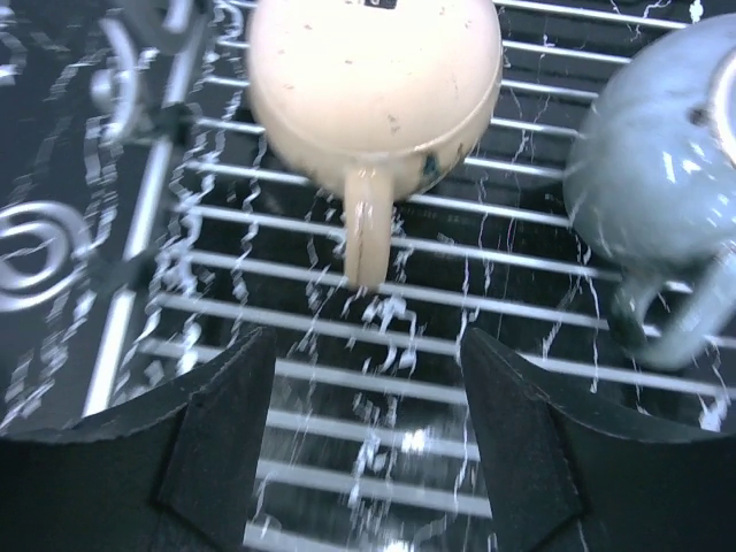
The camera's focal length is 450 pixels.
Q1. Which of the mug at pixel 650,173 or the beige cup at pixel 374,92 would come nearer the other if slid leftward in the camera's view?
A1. the mug

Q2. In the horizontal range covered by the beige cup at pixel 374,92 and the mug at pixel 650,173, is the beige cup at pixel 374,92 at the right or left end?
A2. left

